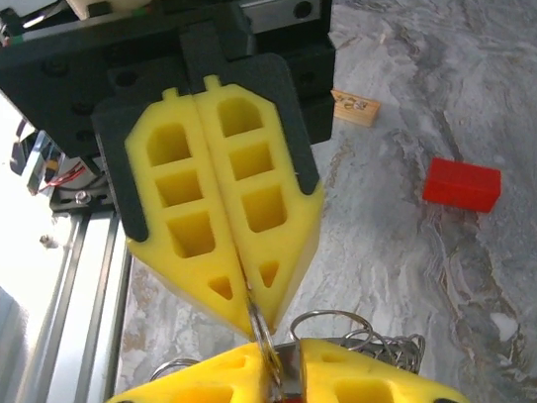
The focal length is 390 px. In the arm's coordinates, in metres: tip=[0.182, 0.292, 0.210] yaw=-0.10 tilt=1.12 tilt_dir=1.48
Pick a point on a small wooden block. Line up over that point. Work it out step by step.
Small wooden block: at (357, 109)
Spot straight below the gripper: (285, 359)
Offset right in the image ~ 0.082 m
Offset up in the image ~ 0.327 m
Image right, in the arm's axes = (cos(yaw), sin(yaw)) = (cos(-0.10), sin(-0.10)) = (0.995, -0.100)
Image up, in the arm's axes = (-sin(yaw), cos(yaw)) = (0.100, 0.995)
Move = offset right * image right + offset up * image up = 0.082 * (0.995, -0.100) + 0.327 * (0.100, 0.995) = (0.114, 0.317) m
Target = tip + move = (0.182, 0.292) + (0.114, 0.317) = (0.296, 0.609) m
Length of the move = sqrt(0.114**2 + 0.317**2) = 0.337 m
Lined up before the move (within 0.02 m)? 0.337 >= 0.02, so no
